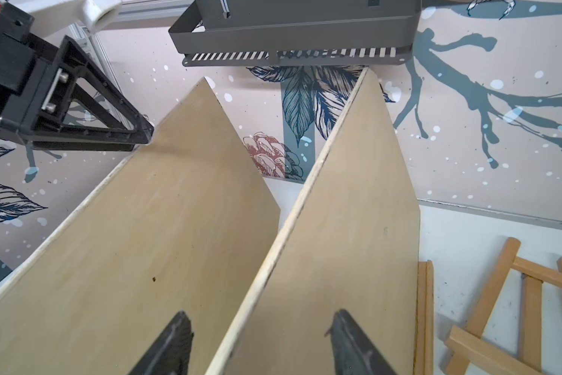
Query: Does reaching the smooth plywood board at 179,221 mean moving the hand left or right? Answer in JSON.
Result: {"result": "left"}
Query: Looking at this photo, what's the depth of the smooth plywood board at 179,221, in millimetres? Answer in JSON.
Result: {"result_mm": 276}
